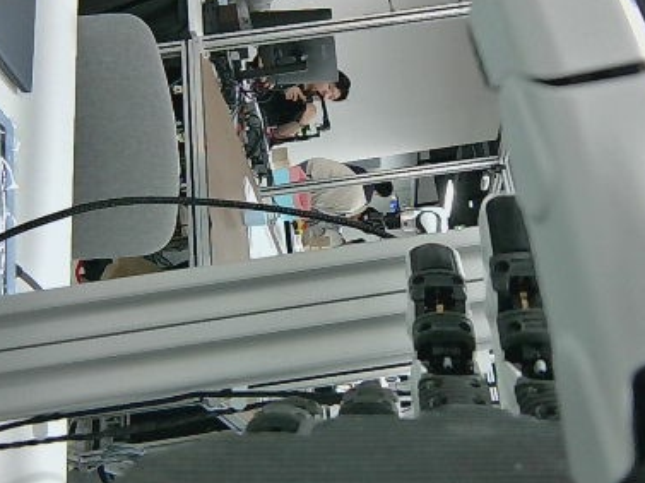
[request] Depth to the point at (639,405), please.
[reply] 7.9 cm
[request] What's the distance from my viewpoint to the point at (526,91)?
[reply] 9.4 cm
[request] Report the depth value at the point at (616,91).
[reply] 8.8 cm
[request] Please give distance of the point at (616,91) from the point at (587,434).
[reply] 3.8 cm
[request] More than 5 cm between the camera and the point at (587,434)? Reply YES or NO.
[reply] YES
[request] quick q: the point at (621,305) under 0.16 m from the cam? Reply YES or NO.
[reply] YES
